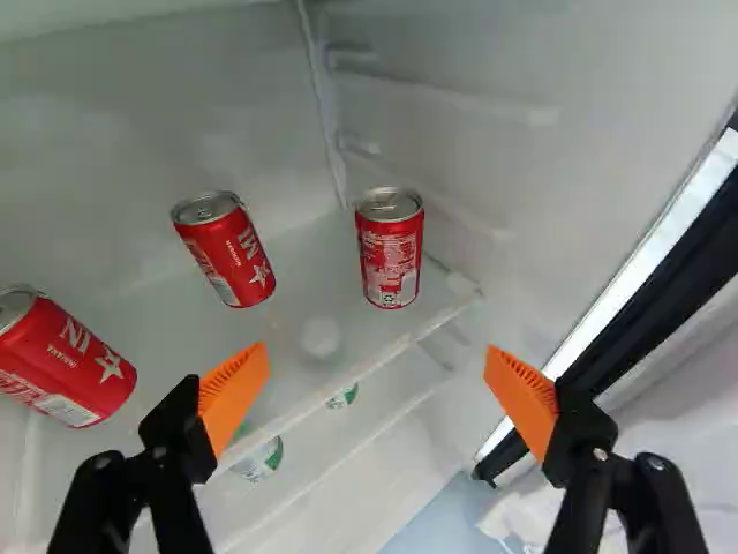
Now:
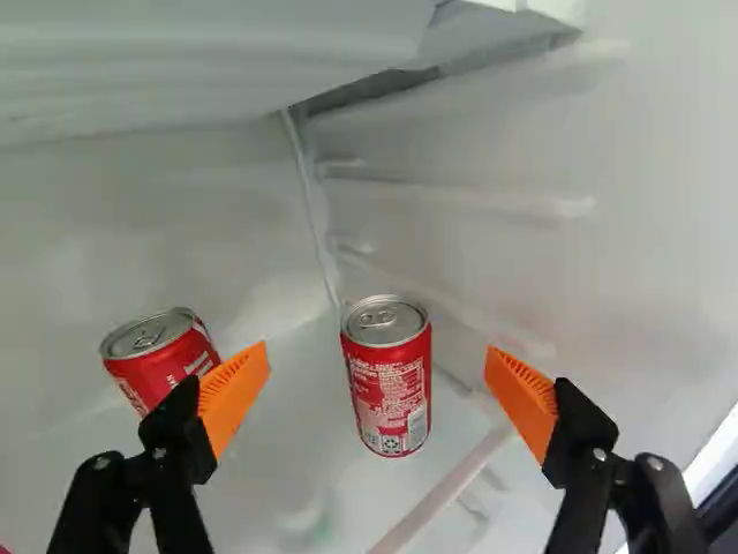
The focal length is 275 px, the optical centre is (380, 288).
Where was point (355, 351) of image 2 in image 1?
[367, 225]
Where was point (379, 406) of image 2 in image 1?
[382, 269]
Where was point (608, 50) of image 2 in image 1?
out of view
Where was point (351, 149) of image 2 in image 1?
[363, 40]
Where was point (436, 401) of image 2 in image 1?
[423, 277]
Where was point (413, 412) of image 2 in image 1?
[406, 275]
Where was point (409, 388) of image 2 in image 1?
[405, 256]
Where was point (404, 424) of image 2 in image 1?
[399, 283]
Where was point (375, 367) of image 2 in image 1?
[381, 237]
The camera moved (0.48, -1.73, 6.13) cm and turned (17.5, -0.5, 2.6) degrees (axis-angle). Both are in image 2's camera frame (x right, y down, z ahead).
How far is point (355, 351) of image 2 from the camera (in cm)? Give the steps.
In image 1: (367, 225)
Lens distortion: small
Without the rotation = (367, 225) rotated by (-17.5, 0.5, -2.6) degrees = (369, 311)
Parallax in y = 311 - 351 = -40 px
Pixels from centre = 311 - 288 = 23 px
Depth = (focal length * move down - pixels from centre * move ahead) / parallax = (275 * (-1.73) - 23 * 6.13) / (-40) = (-475.75 - 140.99) / (-40) = -616.74 / (-40) = 15.4 cm
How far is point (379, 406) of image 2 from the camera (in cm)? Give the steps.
In image 1: (382, 269)
Lens distortion: small
Without the rotation = (382, 269) rotated by (-17.5, 0.5, -2.6) degrees = (386, 354)
Parallax in y = 354 - 406 = -52 px
Pixels from centre = 354 - 288 = 66 px
Depth = (focal length * move down - pixels from centre * move ahead) / parallax = (275 * (-1.73) - 66 * 6.13) / (-52) = (-475.75 - 404.58) / (-52) = -880.33 / (-52) = 16.9 cm
